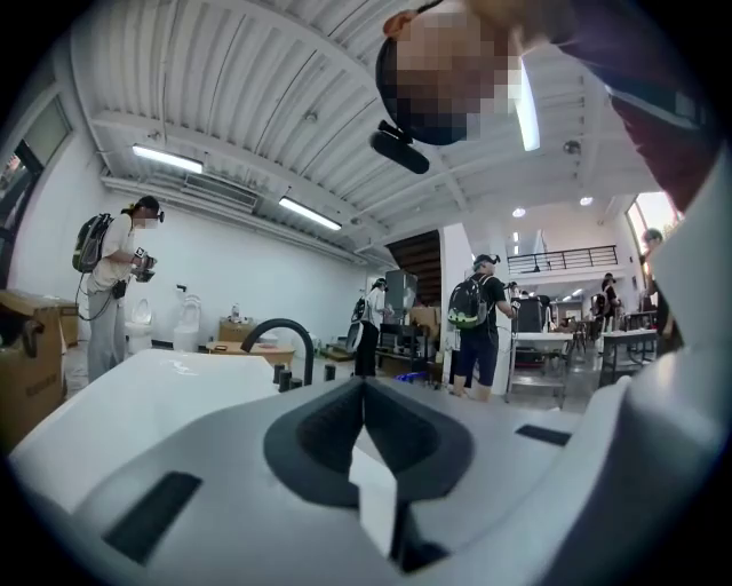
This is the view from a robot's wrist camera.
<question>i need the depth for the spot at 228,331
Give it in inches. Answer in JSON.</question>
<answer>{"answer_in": 84.4}</answer>
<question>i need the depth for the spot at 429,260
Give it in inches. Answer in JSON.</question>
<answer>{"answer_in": 150.2}</answer>
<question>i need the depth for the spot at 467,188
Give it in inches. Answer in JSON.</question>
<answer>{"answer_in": 83.9}</answer>
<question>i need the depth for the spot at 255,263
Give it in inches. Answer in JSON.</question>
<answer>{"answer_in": 121.1}</answer>
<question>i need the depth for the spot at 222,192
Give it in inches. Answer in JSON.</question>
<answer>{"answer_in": 80.8}</answer>
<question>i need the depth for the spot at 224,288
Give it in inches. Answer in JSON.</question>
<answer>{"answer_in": 104.0}</answer>
